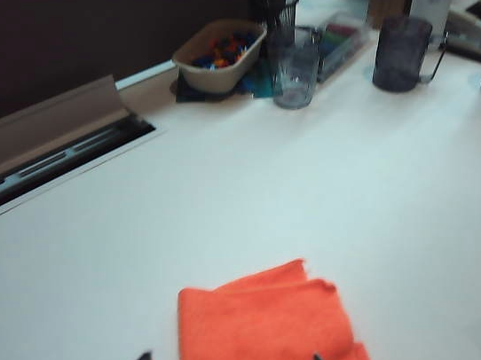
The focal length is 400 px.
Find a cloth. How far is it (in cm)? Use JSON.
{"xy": [262, 341], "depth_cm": 35.1}
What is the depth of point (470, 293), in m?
0.40
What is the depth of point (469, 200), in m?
0.49
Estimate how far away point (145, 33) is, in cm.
63.8
